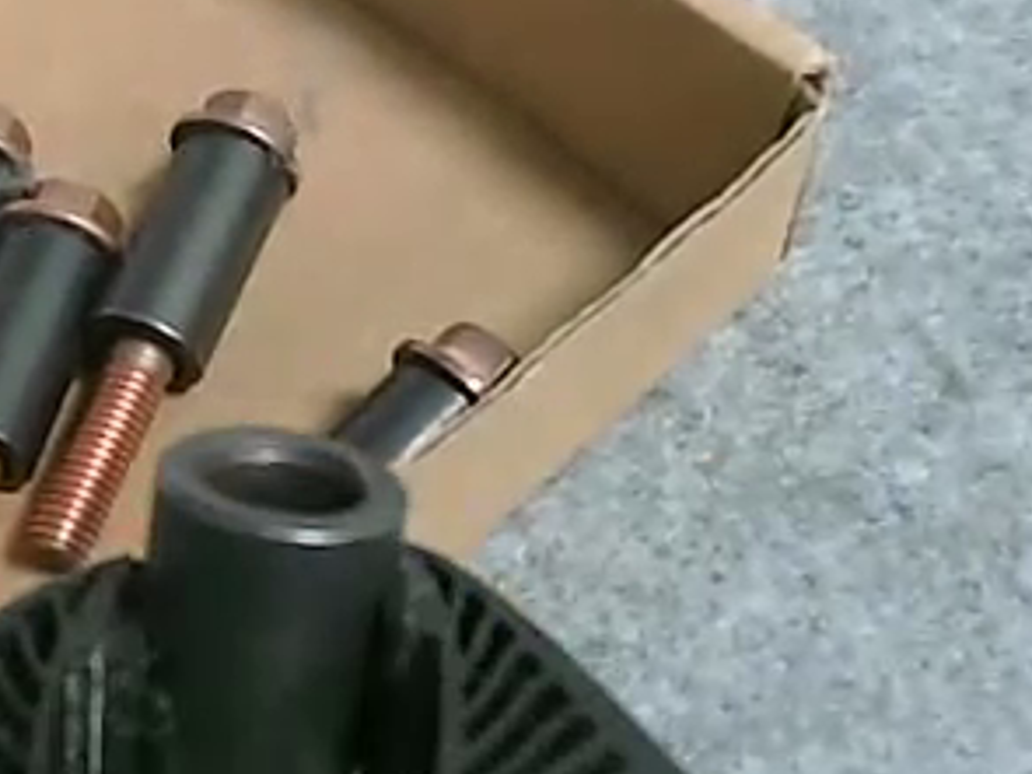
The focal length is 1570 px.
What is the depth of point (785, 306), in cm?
21.7
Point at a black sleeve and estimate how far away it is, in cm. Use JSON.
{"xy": [257, 681], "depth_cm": 11.5}
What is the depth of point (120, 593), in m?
0.12
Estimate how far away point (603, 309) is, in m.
0.18
